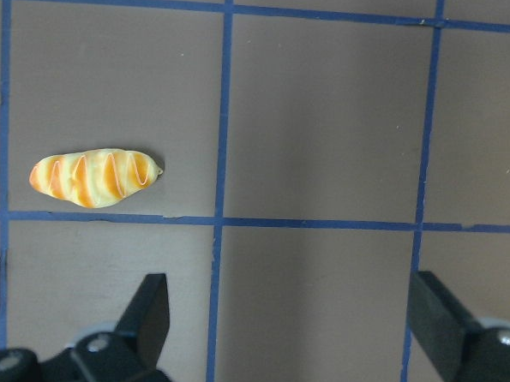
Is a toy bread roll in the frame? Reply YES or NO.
YES

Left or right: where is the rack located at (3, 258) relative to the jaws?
No rack in view, so I can't say.

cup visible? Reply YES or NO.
NO

